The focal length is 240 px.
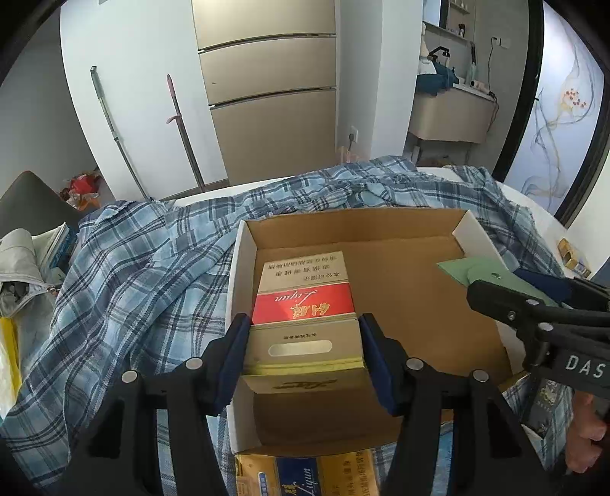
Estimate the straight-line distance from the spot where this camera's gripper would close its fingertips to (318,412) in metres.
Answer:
0.072

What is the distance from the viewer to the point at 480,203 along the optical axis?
0.797 ft

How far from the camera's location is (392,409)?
2.37 inches

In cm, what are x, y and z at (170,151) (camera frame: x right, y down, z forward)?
(-84.9, -66.9, 119.7)

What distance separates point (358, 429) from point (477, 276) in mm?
133

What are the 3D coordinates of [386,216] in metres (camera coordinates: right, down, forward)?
(0.078, -0.039, 0.212)

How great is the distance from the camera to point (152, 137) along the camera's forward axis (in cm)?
107.4

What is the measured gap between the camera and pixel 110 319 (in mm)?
164

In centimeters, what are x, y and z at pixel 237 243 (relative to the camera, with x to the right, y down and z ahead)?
(-5.3, -1.1, 18.0)

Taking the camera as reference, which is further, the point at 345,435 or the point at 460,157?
the point at 460,157

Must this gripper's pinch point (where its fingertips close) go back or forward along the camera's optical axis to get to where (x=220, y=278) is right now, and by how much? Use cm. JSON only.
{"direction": "forward", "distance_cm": 7.8}

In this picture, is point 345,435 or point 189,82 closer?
point 345,435

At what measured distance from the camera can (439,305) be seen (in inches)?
7.28

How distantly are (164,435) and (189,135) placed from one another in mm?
1495

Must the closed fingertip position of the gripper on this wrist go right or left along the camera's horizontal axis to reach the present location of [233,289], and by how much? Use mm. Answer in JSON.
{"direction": "left", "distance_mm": 49}

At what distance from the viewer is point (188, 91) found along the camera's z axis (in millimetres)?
952

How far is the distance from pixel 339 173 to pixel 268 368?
0.283m

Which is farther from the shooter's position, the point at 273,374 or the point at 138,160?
the point at 138,160

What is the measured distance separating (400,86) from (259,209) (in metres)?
1.149

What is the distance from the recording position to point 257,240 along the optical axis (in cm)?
21.9

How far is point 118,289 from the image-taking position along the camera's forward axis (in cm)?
18.2

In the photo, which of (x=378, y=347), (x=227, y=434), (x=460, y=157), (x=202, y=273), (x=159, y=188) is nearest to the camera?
(x=378, y=347)

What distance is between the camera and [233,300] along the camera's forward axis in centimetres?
15.2

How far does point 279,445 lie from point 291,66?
101.2 cm

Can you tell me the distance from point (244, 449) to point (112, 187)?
181.6cm

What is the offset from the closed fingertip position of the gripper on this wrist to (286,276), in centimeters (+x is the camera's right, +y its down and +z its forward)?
(-1.1, -2.3, 1.2)

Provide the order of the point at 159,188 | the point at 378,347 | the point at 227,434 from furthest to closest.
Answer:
1. the point at 159,188
2. the point at 227,434
3. the point at 378,347
